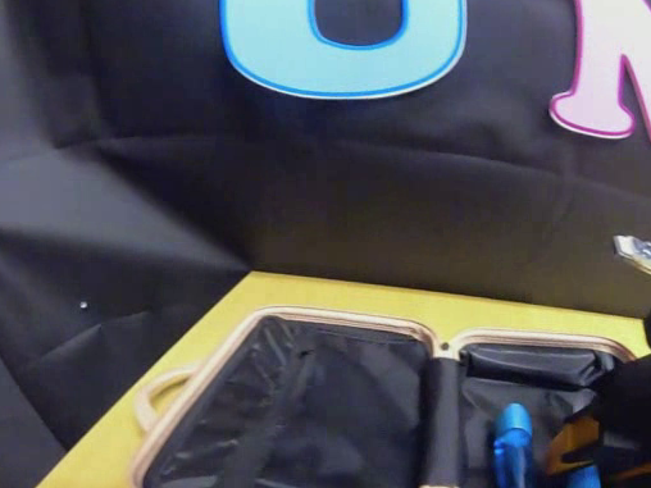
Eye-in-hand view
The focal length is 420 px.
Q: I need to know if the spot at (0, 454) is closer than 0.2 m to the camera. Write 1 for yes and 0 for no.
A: 0
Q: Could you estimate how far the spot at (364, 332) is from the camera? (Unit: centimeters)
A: I'd estimate 47.9 cm.
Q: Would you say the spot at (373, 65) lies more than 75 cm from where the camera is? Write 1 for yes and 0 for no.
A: 0
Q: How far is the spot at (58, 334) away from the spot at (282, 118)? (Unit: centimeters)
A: About 54.8 cm apart.
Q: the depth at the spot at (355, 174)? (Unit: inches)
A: The depth is 21.3 in.
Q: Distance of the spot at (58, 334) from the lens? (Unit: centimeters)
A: 60.6 cm, roughly.
